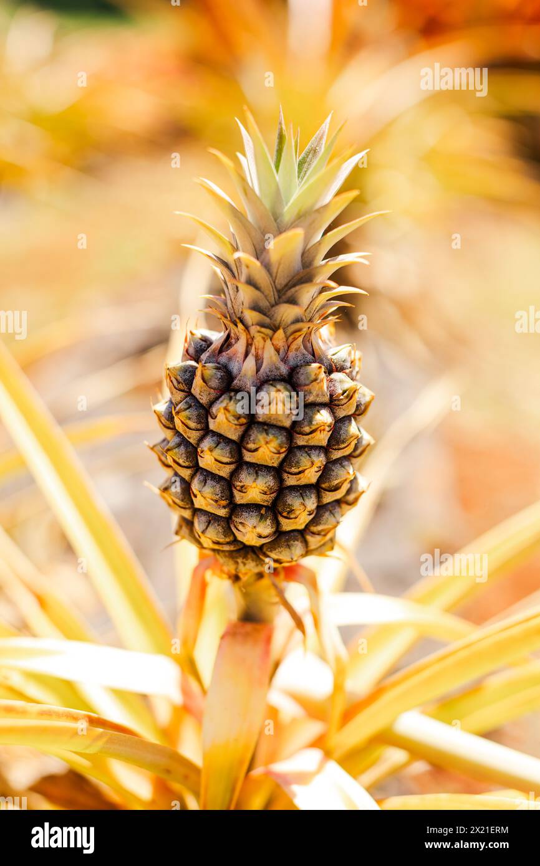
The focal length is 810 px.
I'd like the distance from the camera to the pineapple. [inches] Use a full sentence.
In camera coordinates, the pineapple has a depth of 15.4 inches.
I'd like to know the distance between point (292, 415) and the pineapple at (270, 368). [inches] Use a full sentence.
The estimated distance from the pineapple at (270, 368) to point (292, 415) is 1.0 inches.
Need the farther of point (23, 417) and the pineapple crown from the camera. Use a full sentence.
Between point (23, 417) and the pineapple crown, the one lying at greater depth is point (23, 417).
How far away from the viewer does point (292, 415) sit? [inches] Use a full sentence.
The camera sees point (292, 415) at a depth of 15.1 inches.
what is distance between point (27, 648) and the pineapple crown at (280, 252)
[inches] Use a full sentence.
The distance from point (27, 648) to the pineapple crown at (280, 252) is 9.4 inches.
